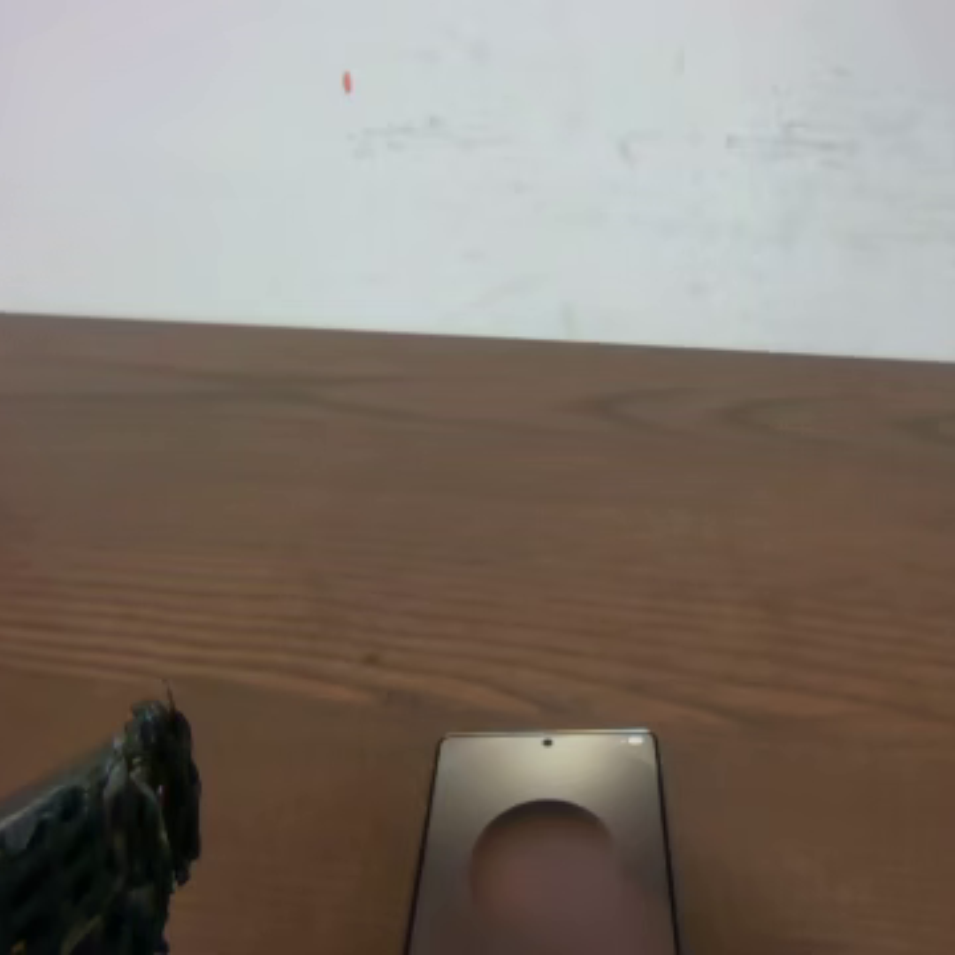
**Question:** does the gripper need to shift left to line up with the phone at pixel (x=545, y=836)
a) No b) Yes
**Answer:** b

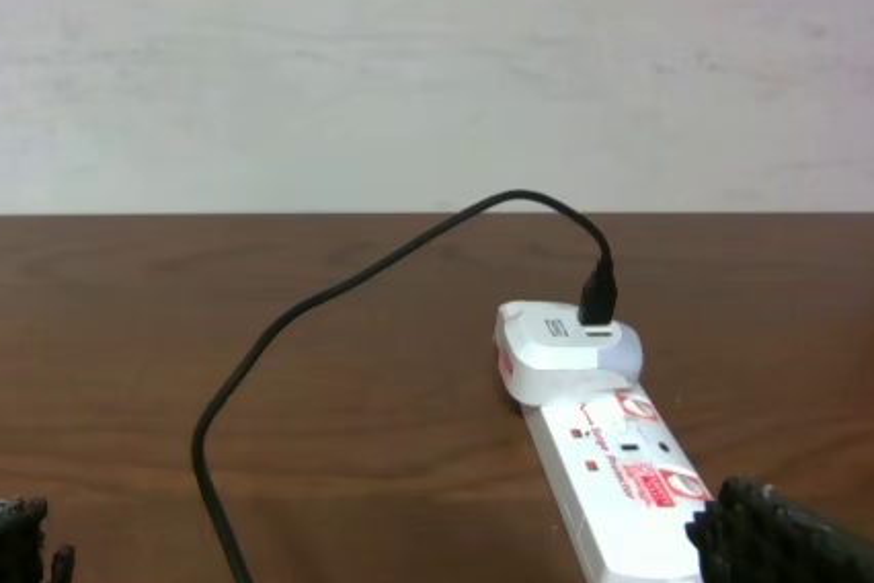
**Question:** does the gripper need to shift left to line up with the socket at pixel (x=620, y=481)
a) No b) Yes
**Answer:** a

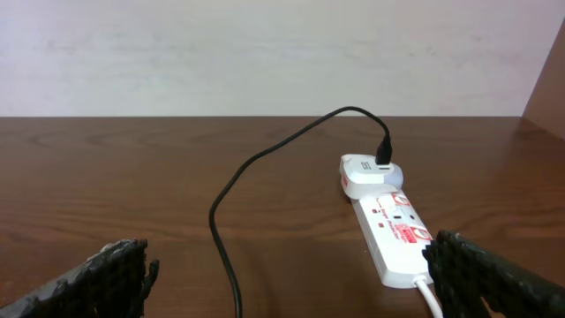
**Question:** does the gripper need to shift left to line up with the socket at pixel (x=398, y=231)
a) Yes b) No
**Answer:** b

